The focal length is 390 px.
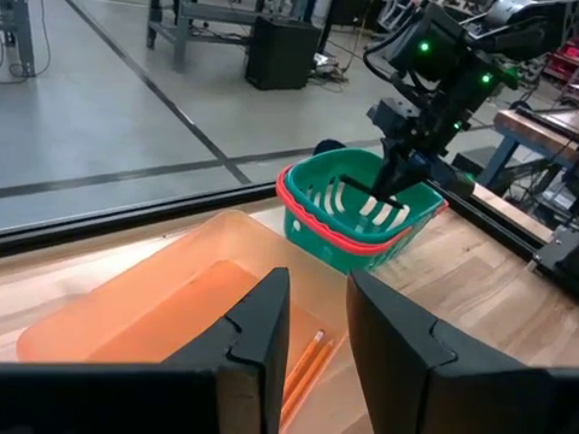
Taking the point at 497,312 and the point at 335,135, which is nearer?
the point at 497,312

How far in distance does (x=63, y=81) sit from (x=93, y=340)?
3002 millimetres

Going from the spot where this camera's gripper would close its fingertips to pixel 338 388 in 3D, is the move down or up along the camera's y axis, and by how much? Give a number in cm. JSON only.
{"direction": "down", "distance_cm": 14.6}

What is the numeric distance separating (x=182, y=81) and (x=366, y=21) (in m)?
3.534

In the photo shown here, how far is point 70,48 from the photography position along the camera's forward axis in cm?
323.8

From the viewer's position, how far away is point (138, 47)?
12.130ft

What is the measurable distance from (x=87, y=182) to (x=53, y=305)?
1764 millimetres

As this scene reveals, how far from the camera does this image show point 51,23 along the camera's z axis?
142.26 inches

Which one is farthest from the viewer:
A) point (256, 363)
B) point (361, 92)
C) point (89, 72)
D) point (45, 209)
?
point (361, 92)

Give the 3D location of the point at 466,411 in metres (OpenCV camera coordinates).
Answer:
(0.022, 0.024, 0.047)

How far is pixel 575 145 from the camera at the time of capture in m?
1.499

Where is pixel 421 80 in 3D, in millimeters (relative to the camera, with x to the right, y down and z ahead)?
(154, -160, 456)

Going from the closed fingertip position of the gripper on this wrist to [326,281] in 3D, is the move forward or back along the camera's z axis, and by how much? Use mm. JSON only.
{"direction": "forward", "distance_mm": 308}

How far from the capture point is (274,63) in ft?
11.496

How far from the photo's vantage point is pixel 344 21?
5.390m

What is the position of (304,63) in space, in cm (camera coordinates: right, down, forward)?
(14.1, -144.7, 368.5)

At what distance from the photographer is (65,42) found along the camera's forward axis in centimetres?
330.1

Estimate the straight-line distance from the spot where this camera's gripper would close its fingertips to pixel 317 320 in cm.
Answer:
33.8

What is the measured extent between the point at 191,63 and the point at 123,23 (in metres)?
1.134

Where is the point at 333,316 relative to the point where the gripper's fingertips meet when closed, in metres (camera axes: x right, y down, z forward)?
(0.038, 0.088, 0.315)

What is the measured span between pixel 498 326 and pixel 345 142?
275.6 cm

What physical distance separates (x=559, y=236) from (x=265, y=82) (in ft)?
10.637

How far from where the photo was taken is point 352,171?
615 millimetres

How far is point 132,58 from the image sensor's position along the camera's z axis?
343.0 centimetres

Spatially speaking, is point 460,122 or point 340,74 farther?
point 340,74

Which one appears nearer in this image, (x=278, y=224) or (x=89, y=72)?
(x=278, y=224)

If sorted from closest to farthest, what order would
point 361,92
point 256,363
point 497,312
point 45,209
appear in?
point 256,363 → point 497,312 → point 45,209 → point 361,92
